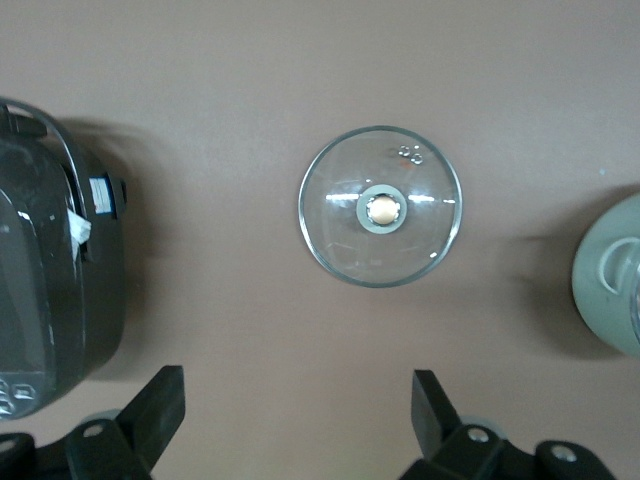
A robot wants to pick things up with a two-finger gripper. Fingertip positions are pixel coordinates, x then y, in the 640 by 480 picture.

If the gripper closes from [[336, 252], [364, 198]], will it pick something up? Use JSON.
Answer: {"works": false, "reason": "finger_hits_object"}

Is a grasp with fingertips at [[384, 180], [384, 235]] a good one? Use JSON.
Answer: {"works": true}

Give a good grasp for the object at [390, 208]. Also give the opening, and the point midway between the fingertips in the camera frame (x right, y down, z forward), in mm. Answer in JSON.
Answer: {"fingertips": [[366, 236], [394, 181]], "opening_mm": 88, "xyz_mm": [83, -51, 560]}

